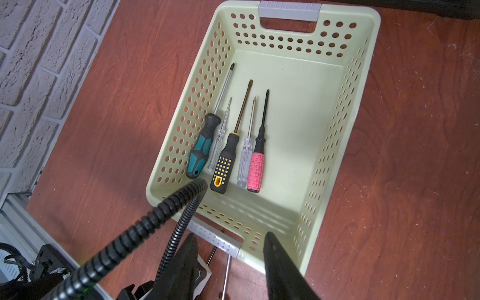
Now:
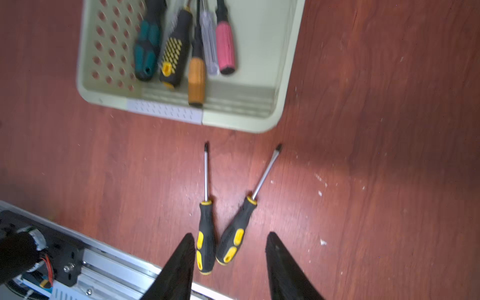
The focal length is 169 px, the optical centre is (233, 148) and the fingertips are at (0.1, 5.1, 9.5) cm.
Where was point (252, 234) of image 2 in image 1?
out of view
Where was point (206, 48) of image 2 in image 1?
[242, 166]
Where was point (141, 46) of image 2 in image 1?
[196, 155]
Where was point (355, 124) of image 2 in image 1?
[370, 271]
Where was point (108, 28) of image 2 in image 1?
[176, 144]
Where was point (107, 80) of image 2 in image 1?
[165, 181]
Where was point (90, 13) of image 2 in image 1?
[171, 131]
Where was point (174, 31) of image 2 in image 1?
[224, 149]
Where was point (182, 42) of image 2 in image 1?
[231, 161]
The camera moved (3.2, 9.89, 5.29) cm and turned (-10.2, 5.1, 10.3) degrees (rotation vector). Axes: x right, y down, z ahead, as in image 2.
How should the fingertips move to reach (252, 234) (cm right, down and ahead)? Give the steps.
Match in image 1: out of view, so can't triangulate
Depth by eye ≈ 22.2 cm
Right of the camera ≈ 2.4 cm
Down from the camera ≈ 10.6 cm
Offset = (right, down, depth) − fingertips = (2.4, 10.6, 22.2) − (0.1, 5.1, 9.5) = (2.3, 5.5, 12.7) cm
Is that point where the fingertips would close? no
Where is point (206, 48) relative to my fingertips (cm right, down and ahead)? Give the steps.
Match in image 1: (242, 166)
Lens distortion: small, but non-square pixels can throw off triangulation
Depth by eye ≈ 21.7 cm
Right of the camera ≈ -3.5 cm
Down from the camera ≈ -12.0 cm
Offset = (right, down, depth) − fingertips = (-3.5, -12.0, 21.7) − (0.1, 5.1, 9.5) = (-3.6, -17.1, 12.2) cm
Is that point where the fingertips would close? no
